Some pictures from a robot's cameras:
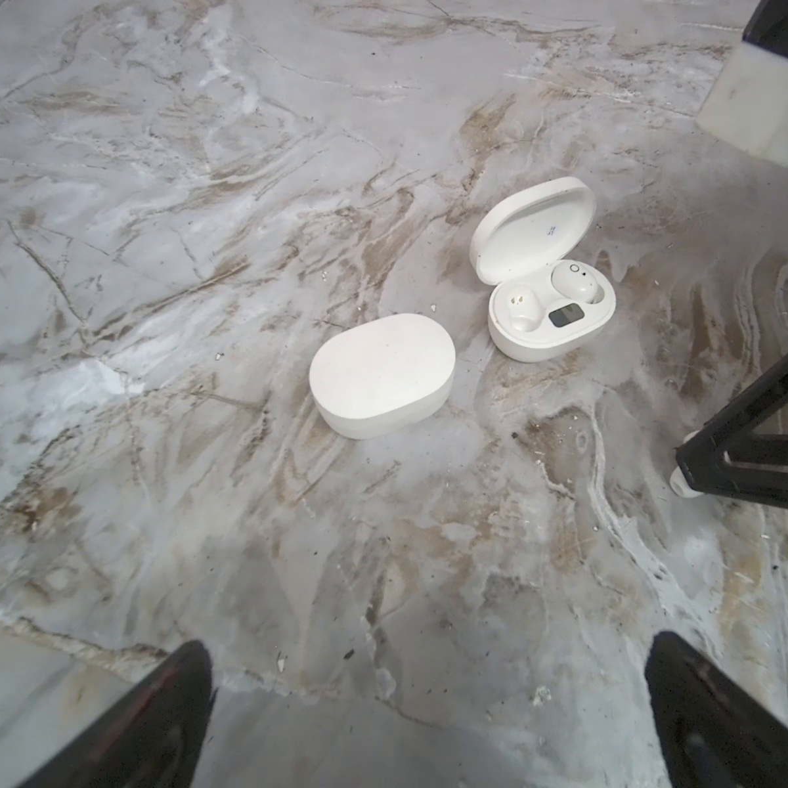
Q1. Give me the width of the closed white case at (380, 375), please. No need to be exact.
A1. 6 cm

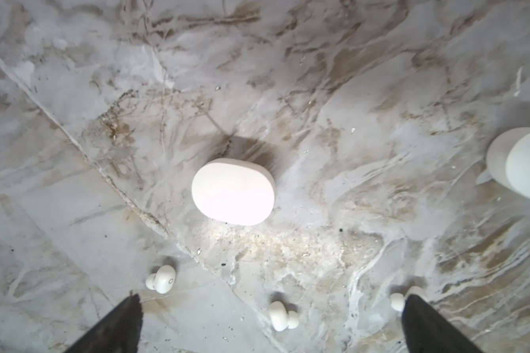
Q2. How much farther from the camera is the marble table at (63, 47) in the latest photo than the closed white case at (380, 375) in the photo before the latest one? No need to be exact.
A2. 3 cm

